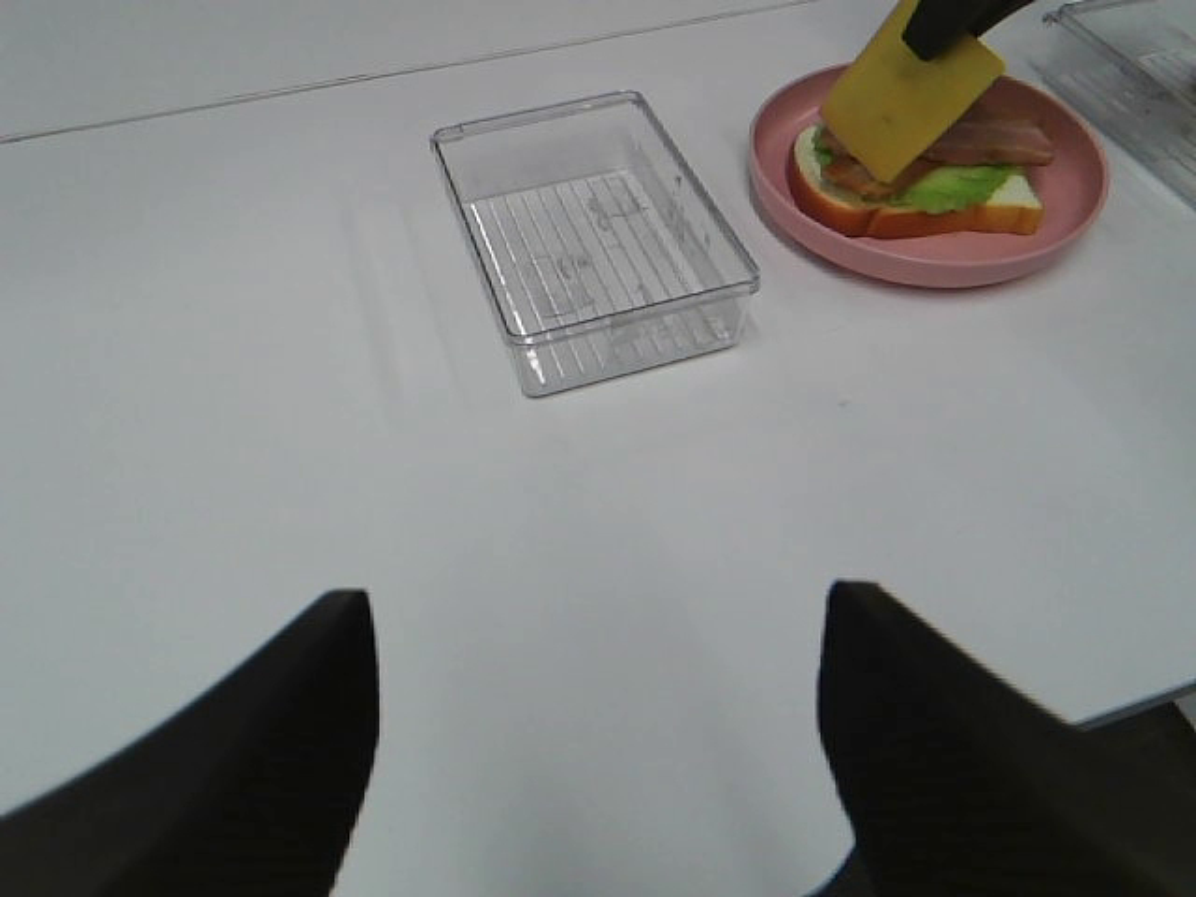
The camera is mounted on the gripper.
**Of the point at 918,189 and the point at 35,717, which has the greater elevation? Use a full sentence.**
The one that's higher is the point at 918,189.

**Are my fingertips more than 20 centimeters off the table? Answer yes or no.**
Yes.

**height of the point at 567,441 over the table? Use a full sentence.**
Relative to the table, the height of the point at 567,441 is 0.0 centimeters.

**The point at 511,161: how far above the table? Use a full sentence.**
The point at 511,161 is 2.1 centimeters above the table.

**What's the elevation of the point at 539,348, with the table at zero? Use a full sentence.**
The point at 539,348 is 3.2 centimeters above the table.

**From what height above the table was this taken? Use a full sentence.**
The lens's height over the table is 35.7 centimeters.

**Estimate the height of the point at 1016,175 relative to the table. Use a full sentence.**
Relative to the table, the height of the point at 1016,175 is 2.8 centimeters.

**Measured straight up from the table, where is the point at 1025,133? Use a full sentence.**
Relative to the table, the height of the point at 1025,133 is 3.4 centimeters.

